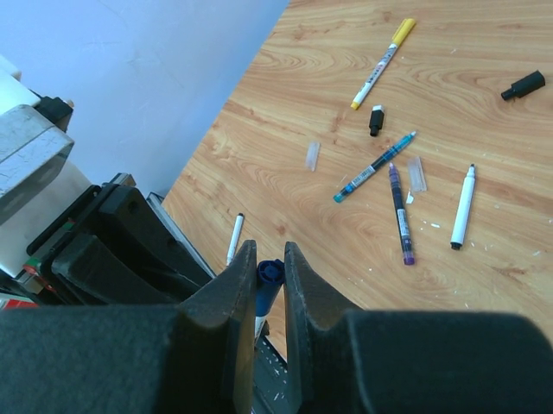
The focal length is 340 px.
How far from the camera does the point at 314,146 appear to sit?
0.473 m

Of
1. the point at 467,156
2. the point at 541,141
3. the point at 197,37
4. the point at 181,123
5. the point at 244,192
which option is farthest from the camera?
the point at 181,123

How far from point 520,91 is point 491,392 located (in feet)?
1.254

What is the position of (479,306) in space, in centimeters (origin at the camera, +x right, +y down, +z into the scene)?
(17.2, 8.5, 27.9)

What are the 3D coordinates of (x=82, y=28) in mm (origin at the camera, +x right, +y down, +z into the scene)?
(-335, -308, 581)

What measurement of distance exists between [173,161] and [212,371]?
75.8cm

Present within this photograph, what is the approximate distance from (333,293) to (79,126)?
2.281 feet

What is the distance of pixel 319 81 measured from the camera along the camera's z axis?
1.760 feet

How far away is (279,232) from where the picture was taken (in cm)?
46.1

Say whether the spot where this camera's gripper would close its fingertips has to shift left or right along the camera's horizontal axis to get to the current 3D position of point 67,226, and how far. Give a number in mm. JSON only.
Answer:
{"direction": "left", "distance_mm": 95}

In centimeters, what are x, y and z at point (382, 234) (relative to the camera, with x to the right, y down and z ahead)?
(11.6, 3.2, 36.1)

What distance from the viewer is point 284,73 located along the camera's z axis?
0.608m

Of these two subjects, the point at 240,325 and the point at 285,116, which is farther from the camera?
the point at 285,116

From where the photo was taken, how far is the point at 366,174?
39.7 centimetres

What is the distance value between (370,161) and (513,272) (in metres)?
0.192

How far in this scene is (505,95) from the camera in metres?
0.325

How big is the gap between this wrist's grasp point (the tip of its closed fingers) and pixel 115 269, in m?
0.075

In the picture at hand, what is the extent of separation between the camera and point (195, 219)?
23.96 inches

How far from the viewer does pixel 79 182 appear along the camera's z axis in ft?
0.580

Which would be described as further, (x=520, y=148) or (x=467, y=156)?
(x=467, y=156)

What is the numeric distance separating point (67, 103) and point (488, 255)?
1.062 ft

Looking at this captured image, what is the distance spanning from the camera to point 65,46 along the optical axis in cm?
57.9

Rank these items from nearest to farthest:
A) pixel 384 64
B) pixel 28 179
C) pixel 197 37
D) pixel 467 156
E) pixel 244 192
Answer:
pixel 28 179 → pixel 467 156 → pixel 384 64 → pixel 244 192 → pixel 197 37

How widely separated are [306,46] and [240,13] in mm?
216

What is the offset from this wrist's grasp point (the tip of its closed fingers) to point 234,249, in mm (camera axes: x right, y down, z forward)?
(-52, 47, 352)

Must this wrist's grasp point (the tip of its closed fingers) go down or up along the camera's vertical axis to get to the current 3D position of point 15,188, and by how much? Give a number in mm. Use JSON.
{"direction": "up", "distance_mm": 25}
